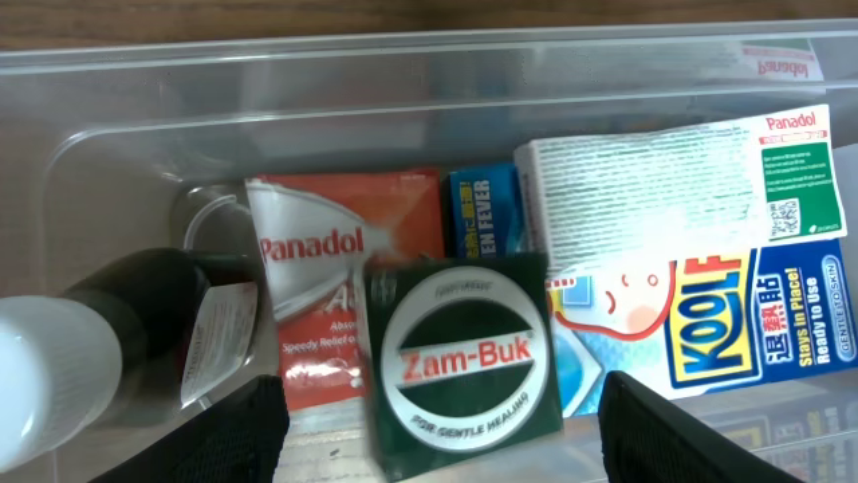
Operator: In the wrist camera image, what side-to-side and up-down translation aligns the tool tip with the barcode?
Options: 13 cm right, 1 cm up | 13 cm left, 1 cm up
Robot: 13 cm right, 1 cm up
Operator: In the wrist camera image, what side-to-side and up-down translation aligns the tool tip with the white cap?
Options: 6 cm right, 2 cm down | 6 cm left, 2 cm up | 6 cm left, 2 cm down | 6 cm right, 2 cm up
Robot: 6 cm left, 2 cm up
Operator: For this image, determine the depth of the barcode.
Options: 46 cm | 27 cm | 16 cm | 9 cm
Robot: 16 cm
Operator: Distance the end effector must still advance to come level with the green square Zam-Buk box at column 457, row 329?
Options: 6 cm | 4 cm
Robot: 4 cm
